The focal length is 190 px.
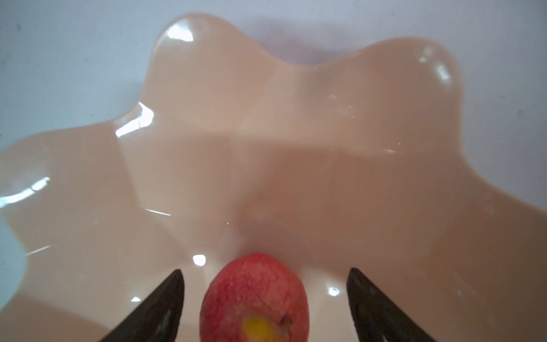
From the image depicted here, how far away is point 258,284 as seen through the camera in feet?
0.293

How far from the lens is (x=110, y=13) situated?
6.20 inches

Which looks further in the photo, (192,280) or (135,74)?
(135,74)

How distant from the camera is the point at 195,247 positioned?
0.129m

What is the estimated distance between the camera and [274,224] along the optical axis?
127 mm

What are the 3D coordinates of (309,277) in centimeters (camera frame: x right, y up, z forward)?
(2.3, -6.6, 12.9)

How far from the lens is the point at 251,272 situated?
3.66 inches

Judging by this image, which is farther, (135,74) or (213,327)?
(135,74)

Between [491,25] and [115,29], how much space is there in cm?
29.3

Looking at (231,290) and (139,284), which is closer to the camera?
(231,290)

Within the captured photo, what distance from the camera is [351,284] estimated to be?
0.093 m

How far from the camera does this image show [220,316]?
0.084 meters

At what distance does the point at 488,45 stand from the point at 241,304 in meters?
0.227

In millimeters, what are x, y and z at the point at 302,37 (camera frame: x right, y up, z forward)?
(21, 95, 146)

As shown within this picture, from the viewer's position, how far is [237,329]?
8.1cm

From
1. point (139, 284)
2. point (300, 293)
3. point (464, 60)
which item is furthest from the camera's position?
point (464, 60)

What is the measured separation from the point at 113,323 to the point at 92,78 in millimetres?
173

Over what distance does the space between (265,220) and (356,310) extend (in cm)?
6.4

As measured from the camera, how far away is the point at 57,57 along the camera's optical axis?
0.154 meters

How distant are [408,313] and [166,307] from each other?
0.466ft

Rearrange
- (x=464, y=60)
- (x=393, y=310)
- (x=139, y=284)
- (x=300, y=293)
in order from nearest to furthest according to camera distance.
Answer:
(x=393, y=310) → (x=300, y=293) → (x=139, y=284) → (x=464, y=60)

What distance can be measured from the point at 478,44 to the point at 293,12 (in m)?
0.135

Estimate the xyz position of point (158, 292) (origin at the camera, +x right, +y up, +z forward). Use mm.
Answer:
(-46, -46, 75)
